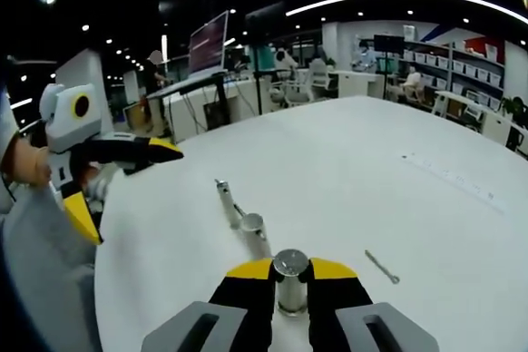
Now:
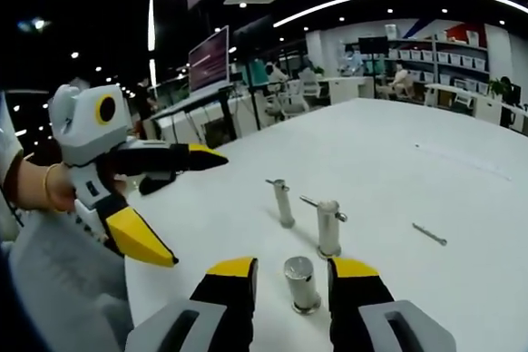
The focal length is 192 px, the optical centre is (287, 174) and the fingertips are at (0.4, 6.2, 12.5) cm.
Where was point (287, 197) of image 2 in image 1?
[229, 200]
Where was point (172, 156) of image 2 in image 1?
[135, 148]
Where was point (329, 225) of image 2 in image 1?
[256, 239]
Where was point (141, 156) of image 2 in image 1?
[109, 147]
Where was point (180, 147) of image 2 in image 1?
[143, 141]
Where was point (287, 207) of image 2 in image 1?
[231, 209]
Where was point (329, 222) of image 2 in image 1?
[255, 237]
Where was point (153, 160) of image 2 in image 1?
[119, 151]
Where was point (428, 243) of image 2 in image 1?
[378, 278]
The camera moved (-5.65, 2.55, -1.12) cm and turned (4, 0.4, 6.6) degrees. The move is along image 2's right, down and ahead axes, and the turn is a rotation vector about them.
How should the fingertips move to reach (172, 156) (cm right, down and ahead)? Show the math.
Same point in image 1: (135, 148)
Lens distortion: too large to triangulate
Depth by eye ≈ 17.8 cm
Right of the camera ≈ -12.2 cm
Down from the camera ≈ -1.9 cm
Offset = (right, down, depth) - fingertips = (-12.2, -1.9, 17.8) - (0.4, 6.2, 12.5) = (-12.6, -8.1, 5.3) cm
Would the fingertips close on that exact spot? no
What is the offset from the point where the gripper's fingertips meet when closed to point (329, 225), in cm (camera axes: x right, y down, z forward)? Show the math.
Same point in image 1: (256, 239)
Lens distortion: small
Without the rotation = (256, 239) rotated by (-4, -0.4, -6.6) degrees = (262, 258)
Shift in x = 262 - 329 = -67 px
Pixels from centre = 262 - 287 = -25 px
Depth = (focal length · move right - pixels from centre · move ahead) / shift = (192 · (-5.65) - (-25) · (-1.12)) / (-67) = (-1084.8 - 28) / (-67) = -1112.8 / (-67) = 16.6 cm
Right of the camera ≈ 3.8 cm
Down from the camera ≈ 4.6 cm
Offset = (right, down, depth) - fingertips = (3.8, 4.6, 16.6) - (0.4, 6.2, 12.5) = (3.4, -1.6, 4.1) cm
Would the fingertips close on that exact spot? no
